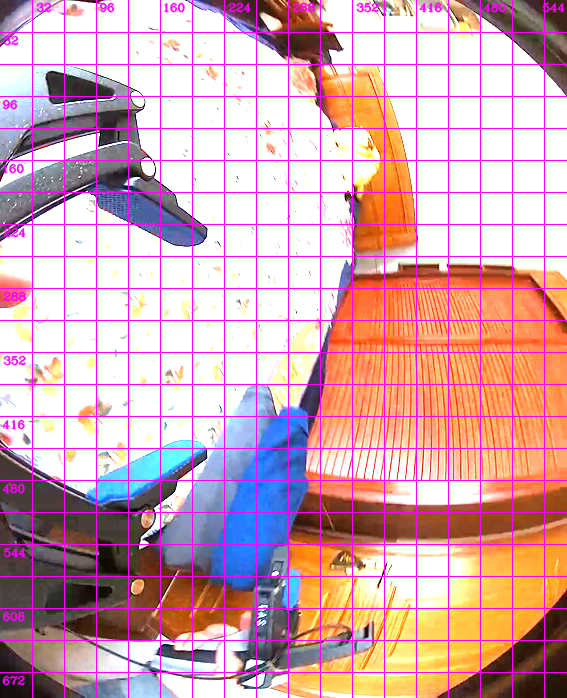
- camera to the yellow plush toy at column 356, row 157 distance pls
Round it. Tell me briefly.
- Depth: 49 inches.
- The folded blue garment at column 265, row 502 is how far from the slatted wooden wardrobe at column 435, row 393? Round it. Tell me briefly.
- My estimate is 28 inches.
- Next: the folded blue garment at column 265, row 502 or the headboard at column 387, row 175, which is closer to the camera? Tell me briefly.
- Going with the folded blue garment.
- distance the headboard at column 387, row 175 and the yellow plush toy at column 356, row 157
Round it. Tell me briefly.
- That's roughly 12 inches.
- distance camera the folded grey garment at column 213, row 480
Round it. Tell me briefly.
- Estimated at 14 inches.
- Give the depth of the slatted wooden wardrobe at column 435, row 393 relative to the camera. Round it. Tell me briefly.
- About 31 inches from the camera.
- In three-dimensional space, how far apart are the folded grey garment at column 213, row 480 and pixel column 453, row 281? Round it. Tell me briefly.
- About 65 inches.
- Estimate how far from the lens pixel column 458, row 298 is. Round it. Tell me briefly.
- 47 inches from the camera.
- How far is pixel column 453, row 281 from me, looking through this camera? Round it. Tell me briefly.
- Pixel column 453, row 281 sits about 53 inches away.
